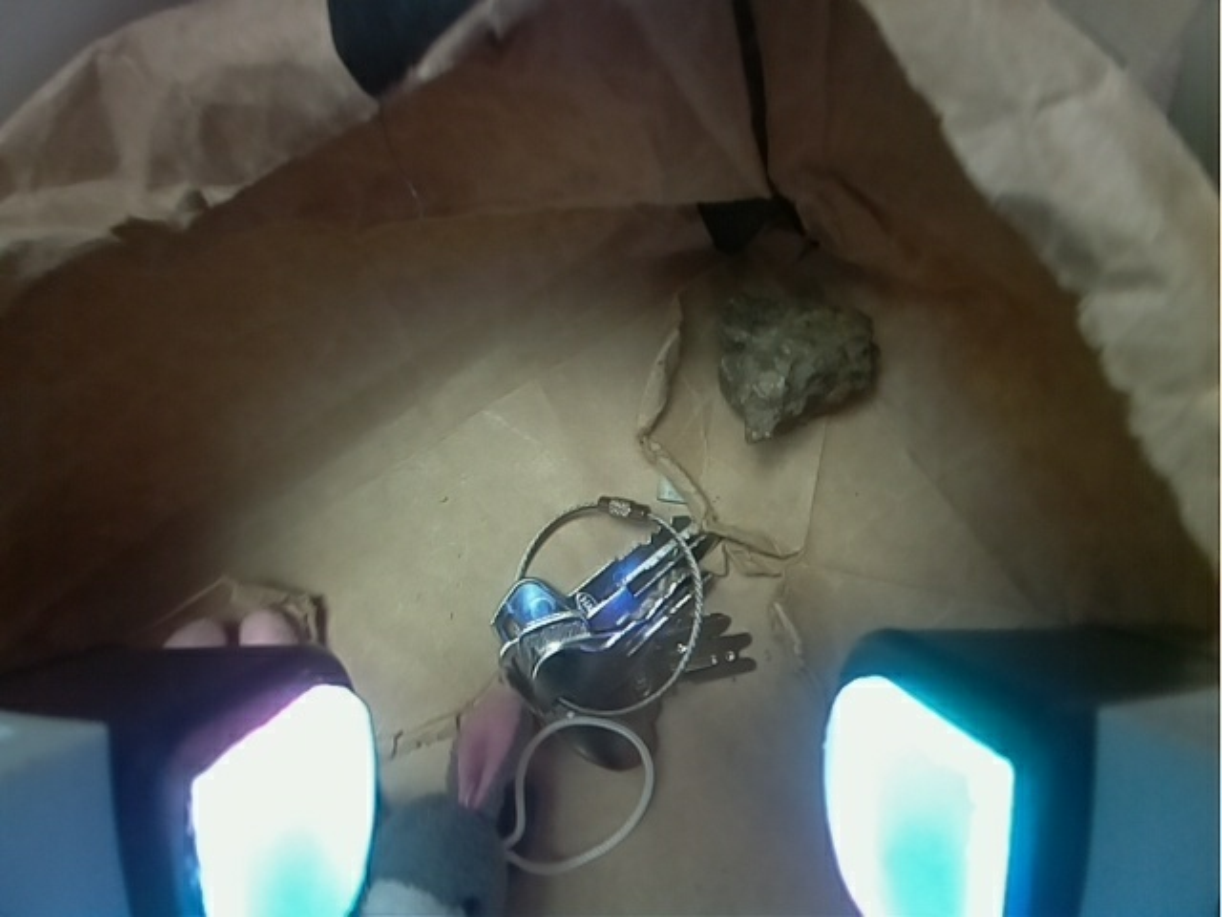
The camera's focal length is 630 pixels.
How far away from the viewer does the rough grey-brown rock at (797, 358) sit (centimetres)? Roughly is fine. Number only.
13
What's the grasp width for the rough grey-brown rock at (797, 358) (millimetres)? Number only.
34
